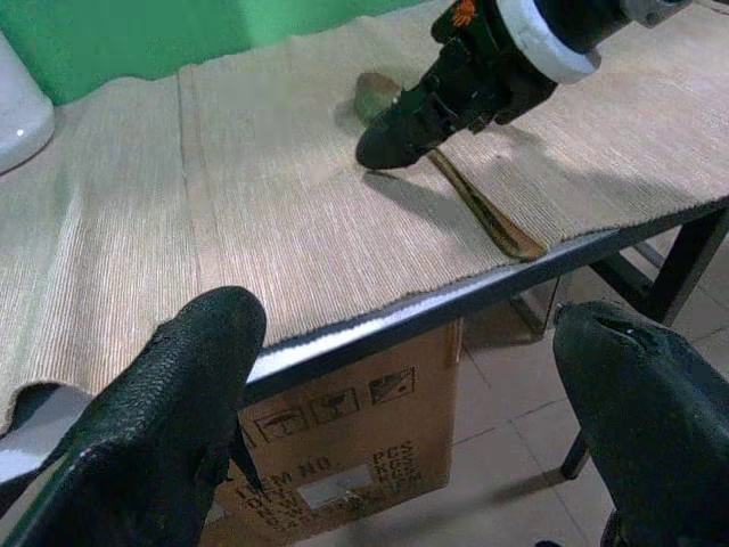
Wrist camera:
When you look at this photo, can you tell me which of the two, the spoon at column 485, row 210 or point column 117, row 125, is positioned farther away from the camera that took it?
point column 117, row 125
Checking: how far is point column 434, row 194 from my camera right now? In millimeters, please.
about 256 millimeters
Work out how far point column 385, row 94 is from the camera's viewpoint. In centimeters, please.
about 28.8 centimeters
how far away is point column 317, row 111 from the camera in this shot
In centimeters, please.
about 32.9 centimeters
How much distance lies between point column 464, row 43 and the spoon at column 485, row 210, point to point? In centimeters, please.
about 8.3 centimeters
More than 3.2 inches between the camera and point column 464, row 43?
yep
